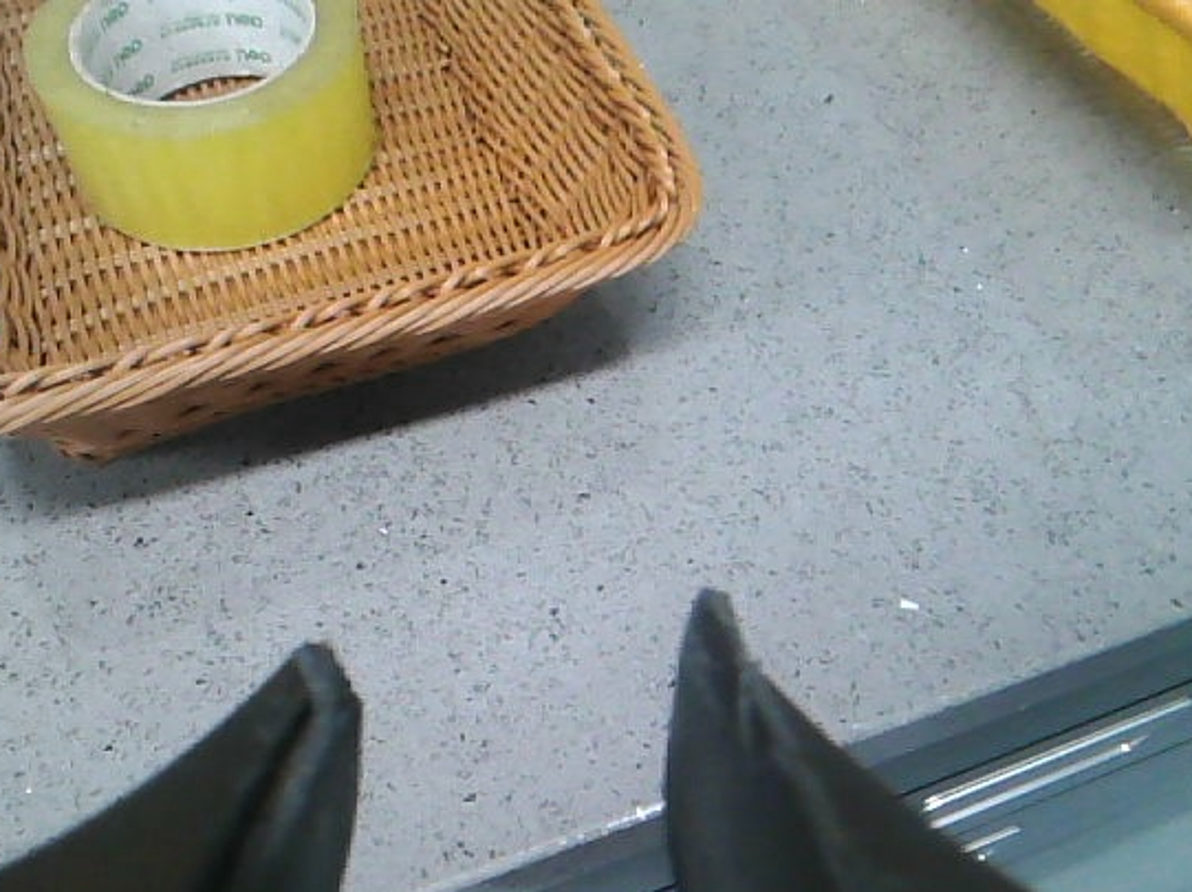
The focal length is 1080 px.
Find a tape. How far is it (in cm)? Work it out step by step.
Location: (234, 170)
Opposite edges: (53, 124), (375, 124)
Size in pixels = 375 - 53 = 322 px
Real size ≈ 10.6 cm
Distance = focal length * real size / size in pixels = 1080 * 10.6 / 322 = 35.6 cm
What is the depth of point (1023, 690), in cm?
31.1
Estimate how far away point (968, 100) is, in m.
0.444
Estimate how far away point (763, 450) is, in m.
0.352
